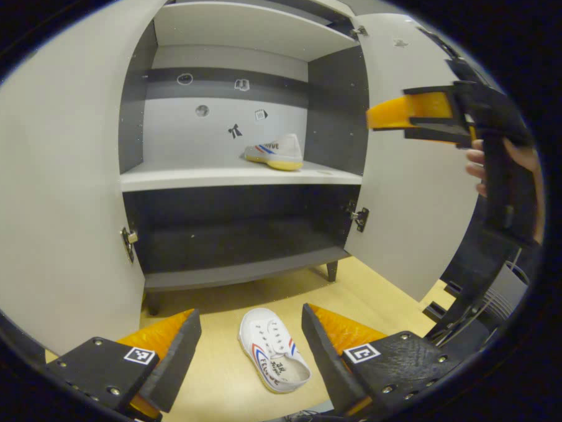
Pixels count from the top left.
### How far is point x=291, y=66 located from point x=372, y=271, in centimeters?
Close to 79.7 cm.

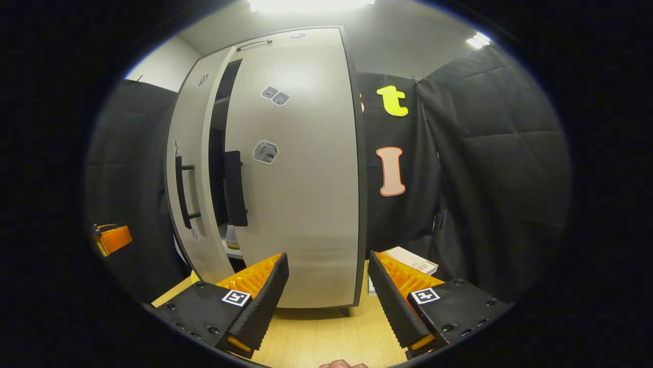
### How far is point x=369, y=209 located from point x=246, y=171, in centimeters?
Close to 75.9 cm.

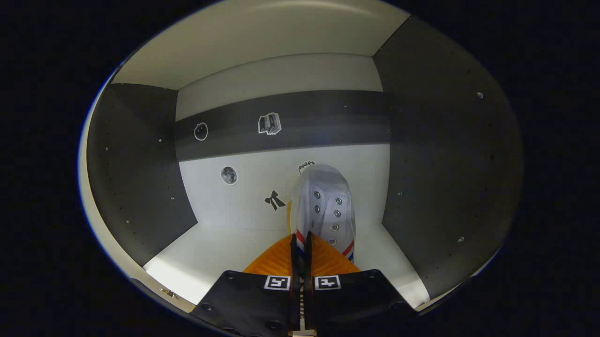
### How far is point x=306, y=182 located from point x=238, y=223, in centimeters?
Close to 26.2 cm.

